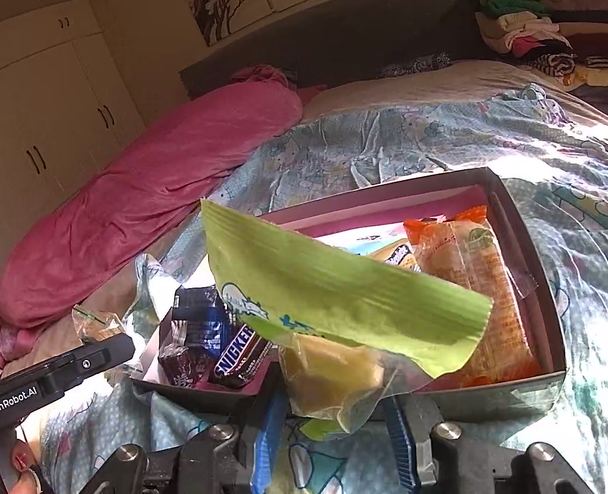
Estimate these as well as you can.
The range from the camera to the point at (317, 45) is 175.6 cm.
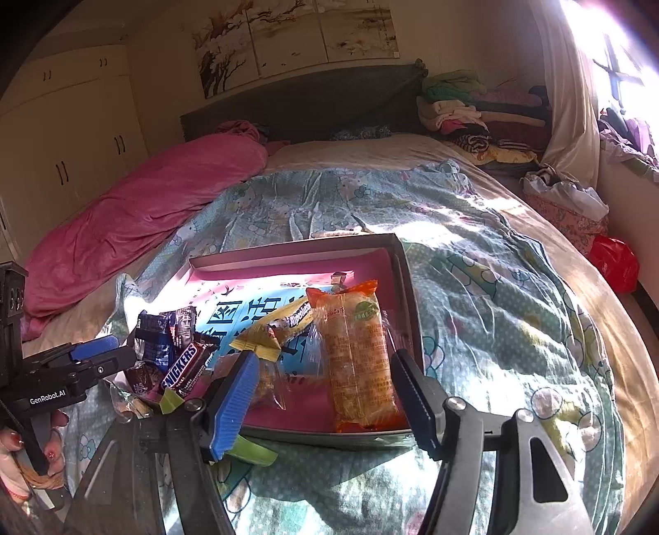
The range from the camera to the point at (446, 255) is 26.5 cm.
